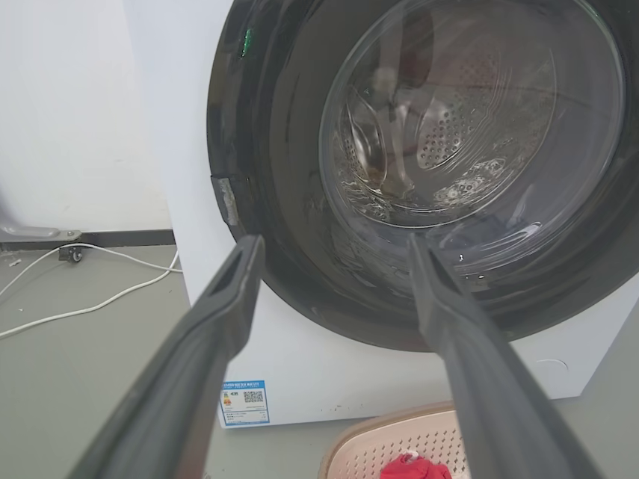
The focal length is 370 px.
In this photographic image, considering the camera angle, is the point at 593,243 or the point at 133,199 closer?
the point at 593,243

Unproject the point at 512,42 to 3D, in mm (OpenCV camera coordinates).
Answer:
(186, -191, 330)

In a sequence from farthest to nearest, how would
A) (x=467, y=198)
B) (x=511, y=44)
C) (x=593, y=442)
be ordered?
(x=593, y=442) → (x=467, y=198) → (x=511, y=44)

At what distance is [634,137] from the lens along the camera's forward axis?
0.333 m

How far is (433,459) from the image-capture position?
1.744 feet

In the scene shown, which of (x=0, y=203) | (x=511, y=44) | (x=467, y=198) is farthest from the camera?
(x=0, y=203)

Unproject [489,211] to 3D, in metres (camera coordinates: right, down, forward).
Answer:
(0.209, -0.034, 0.440)

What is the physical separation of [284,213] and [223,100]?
117 mm

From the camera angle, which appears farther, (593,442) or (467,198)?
(593,442)

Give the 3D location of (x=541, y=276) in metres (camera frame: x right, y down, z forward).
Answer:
(0.263, 0.044, 0.418)

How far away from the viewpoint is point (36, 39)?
791 mm

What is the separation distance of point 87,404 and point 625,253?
2.848 ft

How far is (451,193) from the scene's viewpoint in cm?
43.2

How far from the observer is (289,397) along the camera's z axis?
56.4 centimetres

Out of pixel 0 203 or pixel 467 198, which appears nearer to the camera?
pixel 467 198

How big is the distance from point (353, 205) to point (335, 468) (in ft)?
1.050

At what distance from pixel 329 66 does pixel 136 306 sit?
2.635ft

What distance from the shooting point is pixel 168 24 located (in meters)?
0.291

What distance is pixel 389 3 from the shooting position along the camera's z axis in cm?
28.4

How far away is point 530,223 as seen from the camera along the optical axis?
0.422 m

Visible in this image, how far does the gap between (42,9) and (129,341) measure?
2.395ft

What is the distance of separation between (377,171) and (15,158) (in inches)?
39.74

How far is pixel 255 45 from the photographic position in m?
0.283
